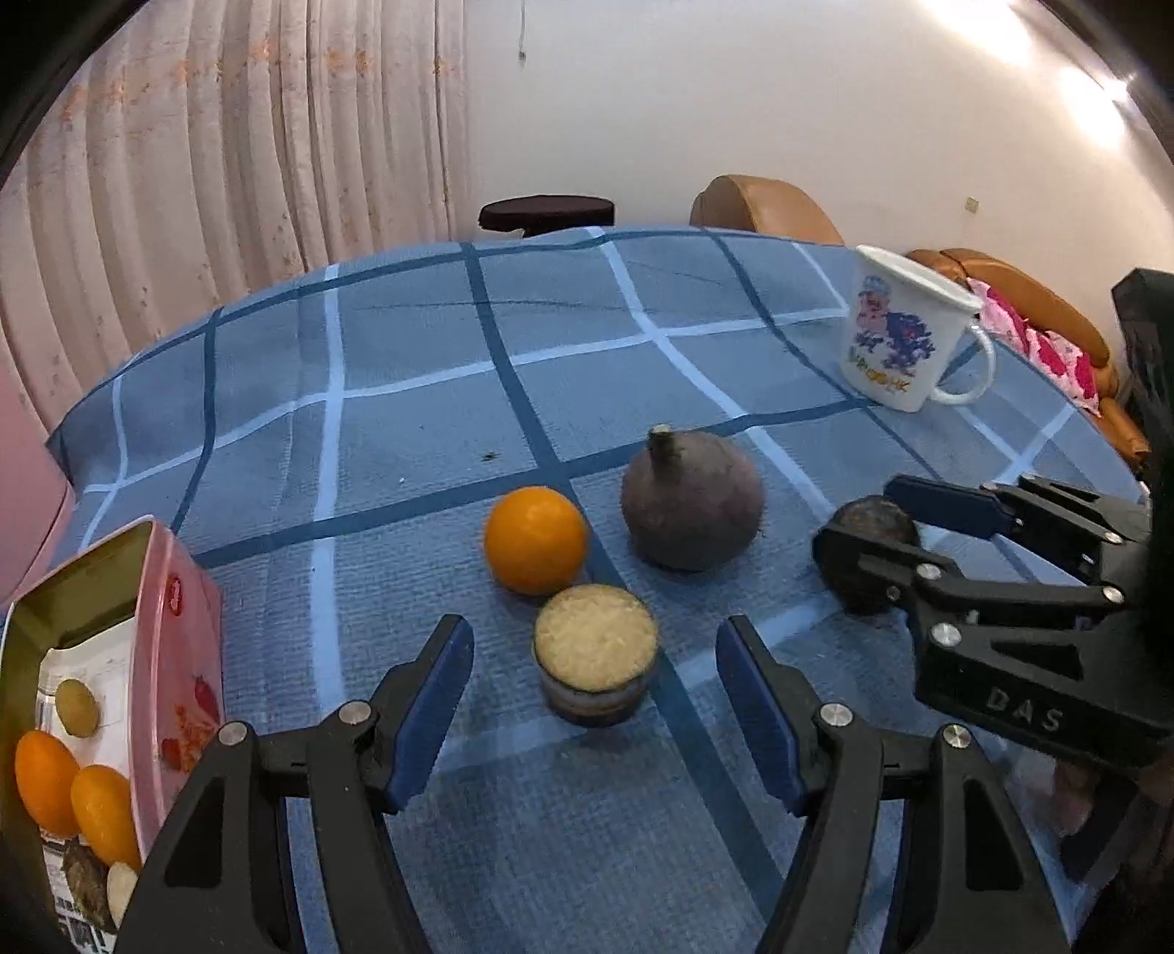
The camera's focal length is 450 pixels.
Query: Which direction, left or right from the camera's perspective, does the mug travel if someone pushes it directly away from the dark brown fruit at (690, 494)?
A) left
B) right
Result: B
Query: Advising a photographer using on-camera flash on two matching objects: which risks being overexposed, the dark brown fruit at (690, 494) or the mug?
A) the dark brown fruit
B) the mug
Result: A
Query: If this photo were flipped left to right, which half would the mug appear in, left or right?
A) right
B) left
Result: B
Query: Is `depth(the mug) - depth(the dark brown fruit at (690, 494))` positive or negative?
A) positive
B) negative
Result: A
